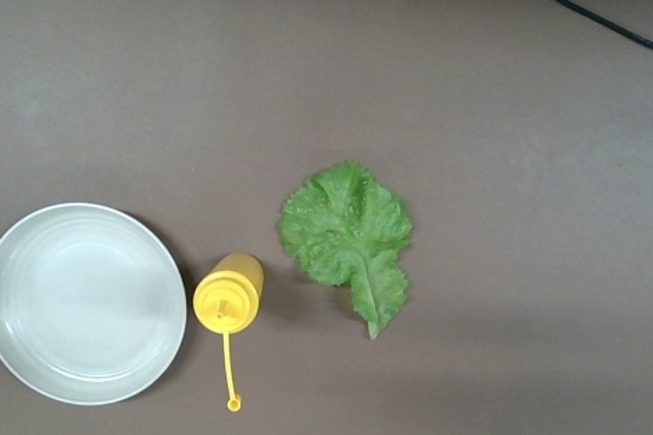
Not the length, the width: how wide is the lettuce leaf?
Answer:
Looks like 14 centimeters.
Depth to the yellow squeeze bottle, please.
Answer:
The camera is 38 centimeters from the yellow squeeze bottle.
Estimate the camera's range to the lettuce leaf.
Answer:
The depth is 51 centimeters.
